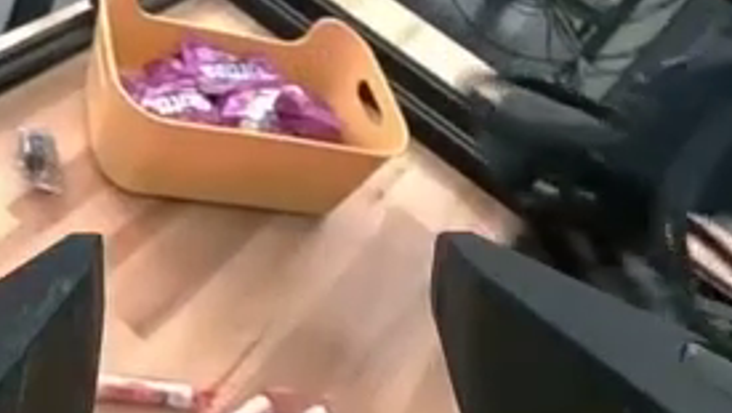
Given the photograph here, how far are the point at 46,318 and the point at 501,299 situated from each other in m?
0.046

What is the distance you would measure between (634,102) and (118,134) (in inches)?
11.02

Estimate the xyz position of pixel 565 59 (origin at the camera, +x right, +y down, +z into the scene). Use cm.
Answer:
(62.7, -47.8, 291.0)

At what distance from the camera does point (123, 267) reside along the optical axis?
49.9cm

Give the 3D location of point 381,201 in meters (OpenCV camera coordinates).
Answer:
(0.009, -0.005, 0.660)

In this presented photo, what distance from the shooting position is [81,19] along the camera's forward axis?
608 mm

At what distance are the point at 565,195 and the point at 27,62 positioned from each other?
1.167 feet

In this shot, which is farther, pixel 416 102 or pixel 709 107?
pixel 416 102

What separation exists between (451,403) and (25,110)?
0.328 meters

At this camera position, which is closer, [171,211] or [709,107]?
[709,107]

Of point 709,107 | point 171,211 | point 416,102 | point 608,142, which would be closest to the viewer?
point 709,107

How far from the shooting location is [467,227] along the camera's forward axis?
68.7 cm

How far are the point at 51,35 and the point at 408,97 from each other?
1.014ft

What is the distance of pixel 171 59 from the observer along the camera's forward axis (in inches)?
23.71

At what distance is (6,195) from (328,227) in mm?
223

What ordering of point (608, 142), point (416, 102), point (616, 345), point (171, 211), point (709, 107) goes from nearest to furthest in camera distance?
1. point (616, 345)
2. point (709, 107)
3. point (608, 142)
4. point (171, 211)
5. point (416, 102)

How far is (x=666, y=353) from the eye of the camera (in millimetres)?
80

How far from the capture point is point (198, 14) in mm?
710

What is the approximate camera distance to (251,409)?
471mm

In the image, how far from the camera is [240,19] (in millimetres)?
734

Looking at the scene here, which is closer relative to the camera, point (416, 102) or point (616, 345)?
point (616, 345)

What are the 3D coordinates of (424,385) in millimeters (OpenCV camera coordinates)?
(32, 108, 557)

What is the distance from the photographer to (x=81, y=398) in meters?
0.090
